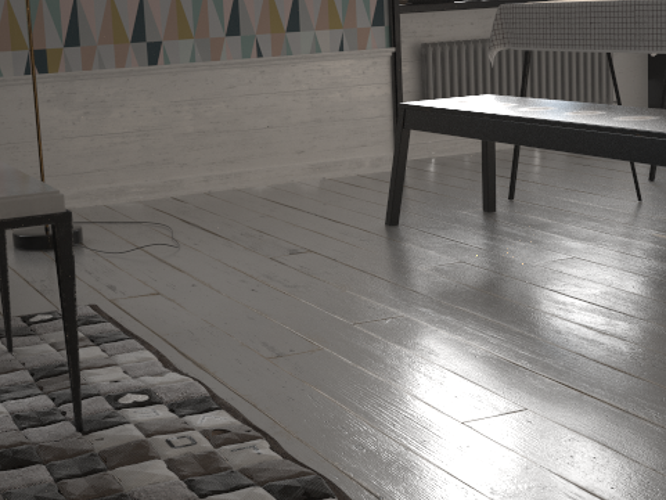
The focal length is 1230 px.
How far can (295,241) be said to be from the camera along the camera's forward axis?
4.35m

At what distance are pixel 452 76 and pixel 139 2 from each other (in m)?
1.79

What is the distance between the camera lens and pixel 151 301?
11.7ft

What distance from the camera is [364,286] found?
365 cm

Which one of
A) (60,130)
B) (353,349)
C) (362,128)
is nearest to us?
(353,349)

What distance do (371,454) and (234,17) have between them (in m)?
3.57

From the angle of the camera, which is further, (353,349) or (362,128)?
(362,128)

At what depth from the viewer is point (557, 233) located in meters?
4.30

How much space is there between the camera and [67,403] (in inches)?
103

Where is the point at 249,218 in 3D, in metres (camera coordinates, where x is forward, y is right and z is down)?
(4.87, -0.33, -0.13)

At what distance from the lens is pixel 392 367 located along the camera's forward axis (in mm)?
2845

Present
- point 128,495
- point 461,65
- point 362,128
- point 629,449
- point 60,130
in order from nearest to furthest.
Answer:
point 128,495
point 629,449
point 60,130
point 362,128
point 461,65

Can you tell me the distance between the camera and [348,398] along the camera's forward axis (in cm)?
264

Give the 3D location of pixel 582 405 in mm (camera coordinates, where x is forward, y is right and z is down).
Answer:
(2552, 507, 316)

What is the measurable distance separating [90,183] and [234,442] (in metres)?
3.23

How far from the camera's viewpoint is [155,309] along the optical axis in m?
3.48

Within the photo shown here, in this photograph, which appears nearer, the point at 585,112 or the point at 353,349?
the point at 353,349

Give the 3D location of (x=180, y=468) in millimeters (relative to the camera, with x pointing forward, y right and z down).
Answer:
(2207, -275, 393)

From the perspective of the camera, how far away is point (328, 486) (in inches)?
83.1

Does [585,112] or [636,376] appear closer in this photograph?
[636,376]

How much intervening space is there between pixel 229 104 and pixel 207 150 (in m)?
0.23

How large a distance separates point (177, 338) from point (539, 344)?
2.98 ft

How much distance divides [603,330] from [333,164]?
293cm
